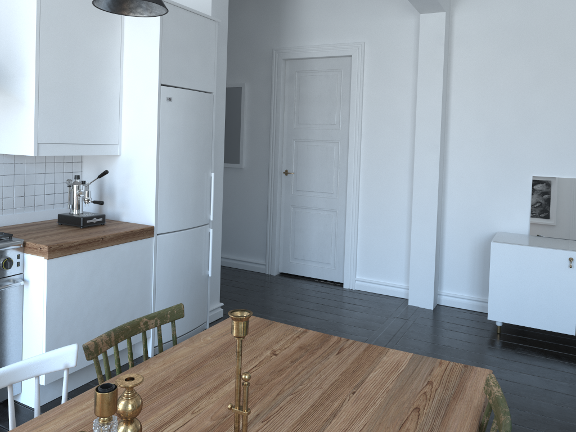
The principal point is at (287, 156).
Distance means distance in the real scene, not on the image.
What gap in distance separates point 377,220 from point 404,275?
58 cm

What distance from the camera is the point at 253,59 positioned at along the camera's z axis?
554 cm

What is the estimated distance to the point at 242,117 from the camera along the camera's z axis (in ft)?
18.3

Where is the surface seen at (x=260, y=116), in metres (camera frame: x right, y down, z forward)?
(-0.30, -0.45, 5.50)

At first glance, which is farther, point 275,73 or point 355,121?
point 275,73

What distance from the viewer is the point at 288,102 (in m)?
5.39

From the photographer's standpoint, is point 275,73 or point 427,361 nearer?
point 427,361

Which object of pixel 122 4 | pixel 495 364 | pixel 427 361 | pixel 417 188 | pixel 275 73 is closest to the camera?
pixel 427 361

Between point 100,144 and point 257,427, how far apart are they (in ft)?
7.93

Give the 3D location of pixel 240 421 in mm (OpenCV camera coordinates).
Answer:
(-126, 703, 1316)

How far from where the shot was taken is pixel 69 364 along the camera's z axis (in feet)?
4.71

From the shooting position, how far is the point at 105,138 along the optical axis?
327 centimetres

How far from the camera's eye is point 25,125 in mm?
2854

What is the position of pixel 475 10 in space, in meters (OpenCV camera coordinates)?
(1.67, -1.31, 4.43)

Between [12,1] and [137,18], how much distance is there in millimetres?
732

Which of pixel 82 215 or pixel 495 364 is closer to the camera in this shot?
pixel 82 215

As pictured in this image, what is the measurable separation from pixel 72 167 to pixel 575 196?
12.9ft

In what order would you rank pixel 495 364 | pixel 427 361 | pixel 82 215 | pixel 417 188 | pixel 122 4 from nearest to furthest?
pixel 427 361
pixel 122 4
pixel 82 215
pixel 495 364
pixel 417 188

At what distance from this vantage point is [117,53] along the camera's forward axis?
10.9 ft

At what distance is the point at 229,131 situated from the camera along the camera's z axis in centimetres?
567

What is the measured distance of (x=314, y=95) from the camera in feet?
17.2

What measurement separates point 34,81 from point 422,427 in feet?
8.54

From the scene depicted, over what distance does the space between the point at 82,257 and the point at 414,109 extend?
320 cm
